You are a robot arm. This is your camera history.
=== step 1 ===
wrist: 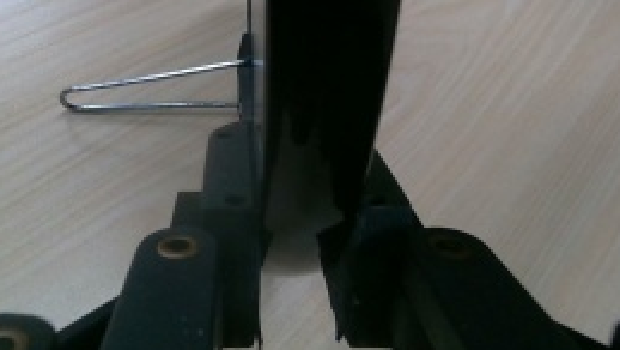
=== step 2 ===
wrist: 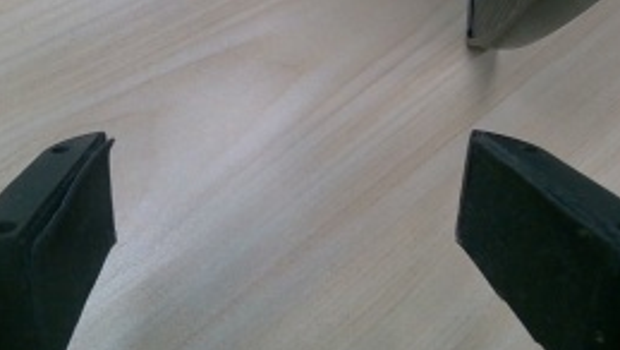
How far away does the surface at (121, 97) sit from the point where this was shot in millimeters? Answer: 159mm
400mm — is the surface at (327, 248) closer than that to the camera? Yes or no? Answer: yes
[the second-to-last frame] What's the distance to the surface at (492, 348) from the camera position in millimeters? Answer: 58mm
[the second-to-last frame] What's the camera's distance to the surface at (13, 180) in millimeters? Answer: 169mm
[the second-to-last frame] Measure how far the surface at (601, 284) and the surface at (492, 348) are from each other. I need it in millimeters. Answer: 191mm
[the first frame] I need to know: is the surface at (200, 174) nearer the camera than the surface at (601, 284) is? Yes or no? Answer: yes
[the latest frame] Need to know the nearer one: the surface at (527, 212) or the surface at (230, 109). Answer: the surface at (527, 212)
